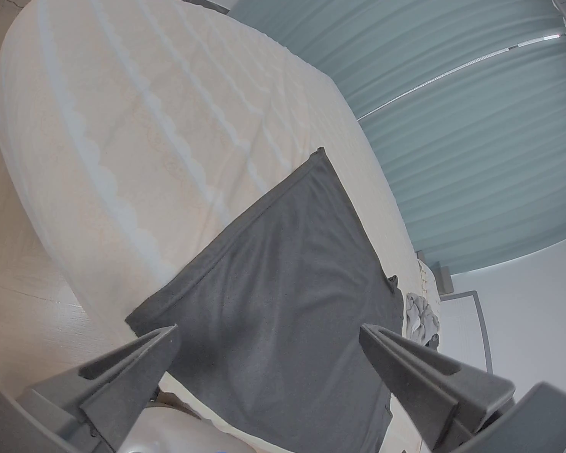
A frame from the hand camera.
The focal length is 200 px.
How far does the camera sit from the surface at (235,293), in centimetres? 16.4 centimeters.
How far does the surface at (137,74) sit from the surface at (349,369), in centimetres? 47.9 centimeters.
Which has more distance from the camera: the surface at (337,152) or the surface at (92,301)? The surface at (337,152).
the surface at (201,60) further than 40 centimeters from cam Nope.
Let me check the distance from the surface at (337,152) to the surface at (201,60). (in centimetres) 40.3 centimeters.
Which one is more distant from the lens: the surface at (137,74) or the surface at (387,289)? The surface at (387,289).
